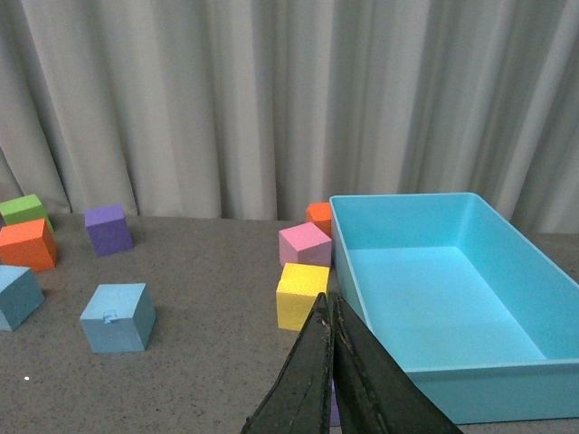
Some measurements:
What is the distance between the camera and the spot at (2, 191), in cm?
69.9 cm or so.
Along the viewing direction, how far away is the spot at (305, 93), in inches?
About 24.4 in.
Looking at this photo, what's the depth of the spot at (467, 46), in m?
It's about 0.575 m away.
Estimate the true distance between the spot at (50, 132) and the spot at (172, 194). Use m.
About 0.245 m, straight-line.
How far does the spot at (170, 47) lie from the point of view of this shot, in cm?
Maybe 55.3 cm.
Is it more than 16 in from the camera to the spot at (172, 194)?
yep
